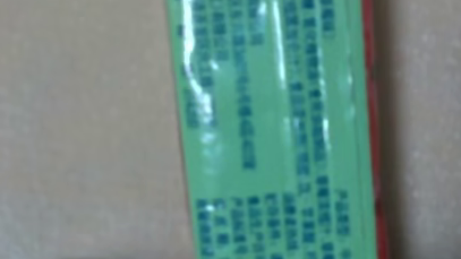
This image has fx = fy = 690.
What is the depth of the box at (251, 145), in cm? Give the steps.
Physical size ≈ 3.0 cm
Edges: (182, 150), (377, 136)
Apparent size = √((377 − 182)² + (150 − 136)²) = 196 px
Depth = focal length × physical size ÷ apparent size = 690 × 3.0 ÷ 196 = 10.6 cm
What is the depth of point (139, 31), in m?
0.119
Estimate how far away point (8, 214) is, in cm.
12.4
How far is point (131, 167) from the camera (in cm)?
12.3
